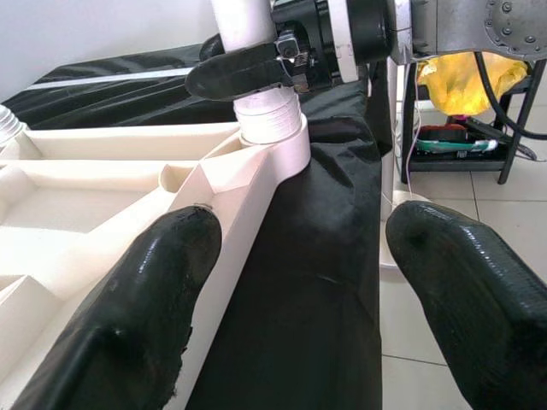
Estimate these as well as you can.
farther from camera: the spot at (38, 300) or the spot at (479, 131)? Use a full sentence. Between the spot at (38, 300) and the spot at (479, 131), the one lying at greater depth is the spot at (479, 131).
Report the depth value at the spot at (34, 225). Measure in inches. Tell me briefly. The depth at the spot at (34, 225) is 11.1 in.
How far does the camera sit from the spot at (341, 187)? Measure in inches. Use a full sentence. The distance between the lens and the spot at (341, 187) is 11.1 in.
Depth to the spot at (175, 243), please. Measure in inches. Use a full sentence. The spot at (175, 243) has a depth from the camera of 3.0 in.
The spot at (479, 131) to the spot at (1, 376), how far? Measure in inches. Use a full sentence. From the spot at (479, 131) to the spot at (1, 376) it is 41.2 in.
